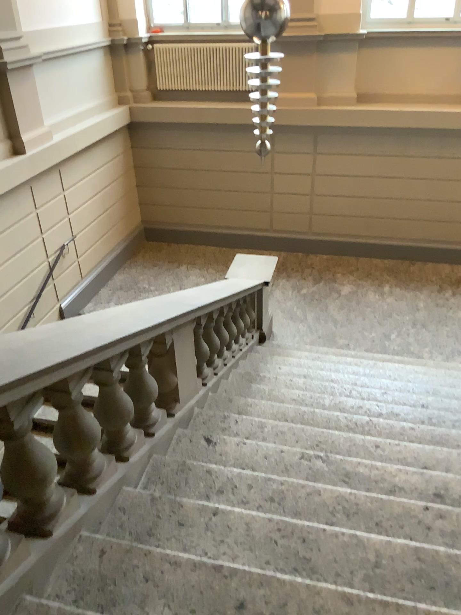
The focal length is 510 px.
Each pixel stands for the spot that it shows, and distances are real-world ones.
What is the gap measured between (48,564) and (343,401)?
2.52 metres

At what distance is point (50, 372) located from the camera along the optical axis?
1.53m

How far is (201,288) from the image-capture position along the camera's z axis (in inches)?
137

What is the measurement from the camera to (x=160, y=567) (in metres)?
1.80

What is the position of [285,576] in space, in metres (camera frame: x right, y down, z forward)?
(0.19, 0.95, 1.76)

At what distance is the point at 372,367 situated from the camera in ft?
15.8

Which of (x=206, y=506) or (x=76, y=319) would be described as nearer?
(x=76, y=319)

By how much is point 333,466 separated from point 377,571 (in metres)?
0.84

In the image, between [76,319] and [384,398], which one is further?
[384,398]

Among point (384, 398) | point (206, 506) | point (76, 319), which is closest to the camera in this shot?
point (76, 319)

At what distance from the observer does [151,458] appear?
2.59m

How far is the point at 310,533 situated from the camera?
2.08 m

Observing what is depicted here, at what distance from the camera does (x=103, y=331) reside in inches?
77.1

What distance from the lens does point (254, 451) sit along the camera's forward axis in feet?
9.27

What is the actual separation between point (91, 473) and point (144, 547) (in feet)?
1.33

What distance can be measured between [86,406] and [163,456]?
737mm

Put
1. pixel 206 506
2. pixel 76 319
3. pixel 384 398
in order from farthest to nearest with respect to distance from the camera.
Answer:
1. pixel 384 398
2. pixel 206 506
3. pixel 76 319

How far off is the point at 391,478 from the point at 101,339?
1.67 metres

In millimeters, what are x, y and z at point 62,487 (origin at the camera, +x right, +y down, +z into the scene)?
(-644, 719, 1960)

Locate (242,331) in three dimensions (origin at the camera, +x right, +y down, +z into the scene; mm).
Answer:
(125, 295, 4887)

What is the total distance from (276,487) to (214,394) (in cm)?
129

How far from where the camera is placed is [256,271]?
4453mm
